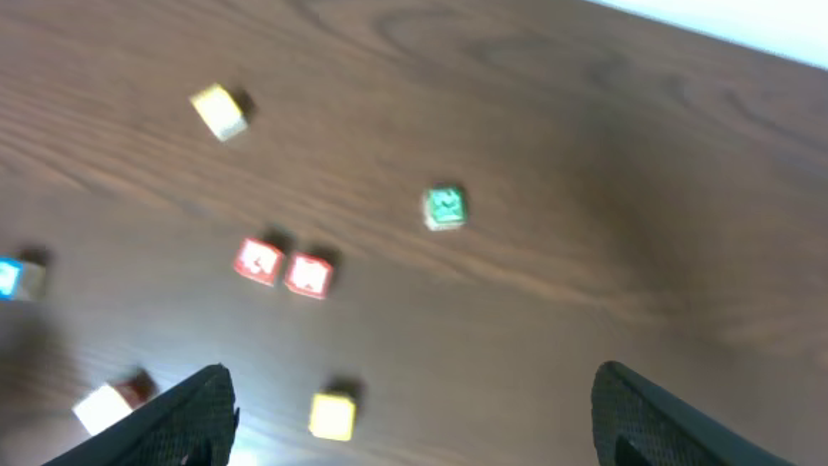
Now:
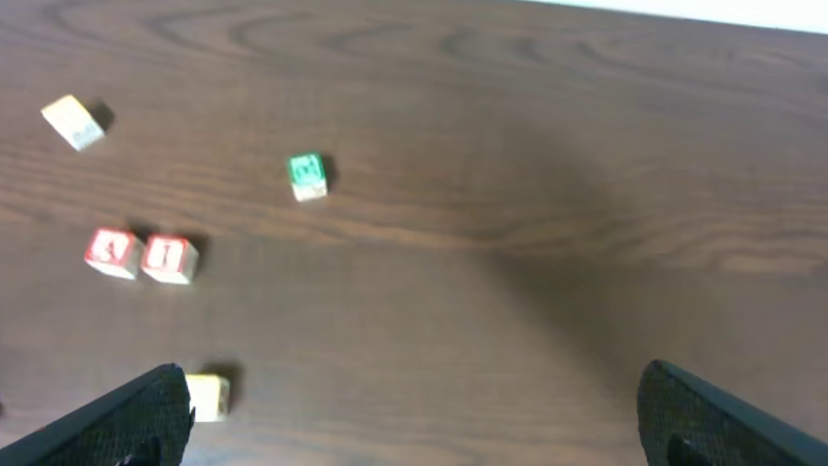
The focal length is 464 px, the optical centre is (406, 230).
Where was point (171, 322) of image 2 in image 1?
[304, 334]
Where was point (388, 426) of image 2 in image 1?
[486, 459]
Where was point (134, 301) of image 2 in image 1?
[274, 309]
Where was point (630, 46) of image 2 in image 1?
[780, 101]
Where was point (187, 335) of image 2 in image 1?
[318, 348]
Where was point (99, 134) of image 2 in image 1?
[243, 128]
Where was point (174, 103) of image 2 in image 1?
[314, 101]
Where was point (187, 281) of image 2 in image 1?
[322, 297]
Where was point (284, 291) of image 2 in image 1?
[408, 319]
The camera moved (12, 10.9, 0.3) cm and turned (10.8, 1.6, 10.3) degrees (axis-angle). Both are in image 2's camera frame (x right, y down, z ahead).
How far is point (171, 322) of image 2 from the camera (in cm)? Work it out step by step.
Match in image 1: (304, 334)
Lens distortion: small
Corrected for the turn = (304, 334) rotated by (-10.8, -1.6, -10.3) degrees = (313, 451)
Shift in x = 313 − 171 = 142 px
Pixels from centre = 313 − 406 = -93 px
Depth = (focal length × move right − pixels from centre × move ahead) ÷ shift = (464 × 12 − (-93) × 0.3) ÷ 142 = (5568 − (-27.9)) ÷ 142 = 5595.9 ÷ 142 = 39.4 cm
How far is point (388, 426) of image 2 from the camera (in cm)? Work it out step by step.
Match in image 1: (486, 459)
Lens distortion: small
Corrected for the turn = (486, 459) rotated by (-10.8, -1.6, -10.3) degrees = (534, 558)
Shift in x = 534 − 388 = 146 px
Pixels from centre = 534 − 406 = 128 px
Depth = (focal length × move right − pixels from centre × move ahead) ÷ shift = (464 × 12 − 128 × 0.3) ÷ 146 = (5568 − 38.4) ÷ 146 = 5529.6 ÷ 146 = 37.9 cm
